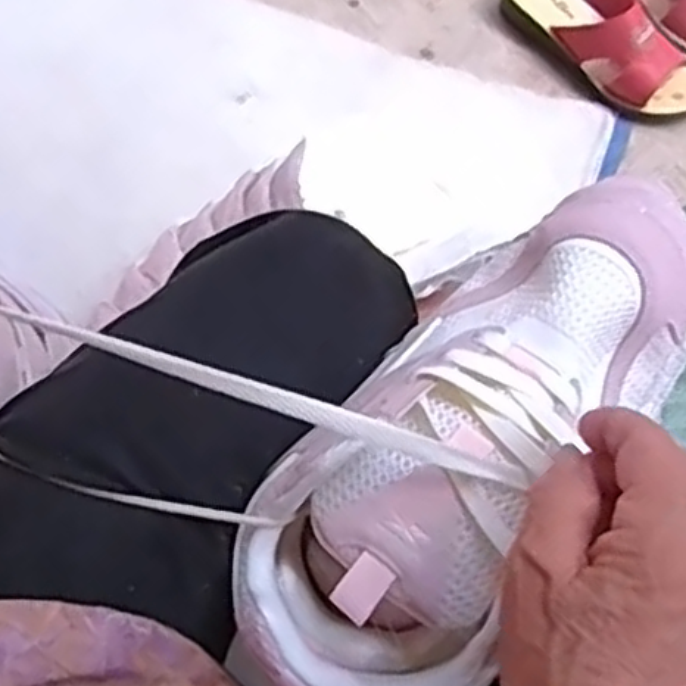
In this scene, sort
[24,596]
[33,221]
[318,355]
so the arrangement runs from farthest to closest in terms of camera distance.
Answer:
[33,221], [318,355], [24,596]

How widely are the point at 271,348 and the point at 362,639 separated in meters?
0.13

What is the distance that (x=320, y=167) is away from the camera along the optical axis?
0.72 m

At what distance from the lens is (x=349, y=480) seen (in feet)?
1.22

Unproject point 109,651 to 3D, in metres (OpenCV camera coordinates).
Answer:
(-0.087, 0.115, 0.357)

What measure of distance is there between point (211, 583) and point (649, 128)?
2.384 ft

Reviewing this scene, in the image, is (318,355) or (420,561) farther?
(318,355)

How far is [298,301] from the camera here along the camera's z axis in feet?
1.32

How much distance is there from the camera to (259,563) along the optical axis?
0.38 meters

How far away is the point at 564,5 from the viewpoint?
0.96 metres

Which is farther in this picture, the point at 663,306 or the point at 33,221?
the point at 33,221

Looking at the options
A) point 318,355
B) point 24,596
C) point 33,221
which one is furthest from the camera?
point 33,221

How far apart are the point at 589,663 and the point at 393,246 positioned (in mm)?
466

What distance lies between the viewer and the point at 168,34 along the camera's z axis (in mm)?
945

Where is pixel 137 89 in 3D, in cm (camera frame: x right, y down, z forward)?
(-20.4, -25.2, 93.2)

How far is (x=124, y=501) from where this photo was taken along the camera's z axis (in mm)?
373

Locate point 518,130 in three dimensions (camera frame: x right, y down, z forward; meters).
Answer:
(0.171, -0.208, 0.929)

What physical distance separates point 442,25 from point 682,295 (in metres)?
0.64

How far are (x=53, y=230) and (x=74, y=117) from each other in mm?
114

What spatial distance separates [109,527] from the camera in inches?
14.60

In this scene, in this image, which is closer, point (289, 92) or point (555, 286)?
point (555, 286)

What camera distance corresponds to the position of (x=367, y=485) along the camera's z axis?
371mm

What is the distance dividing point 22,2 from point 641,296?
79.3 cm
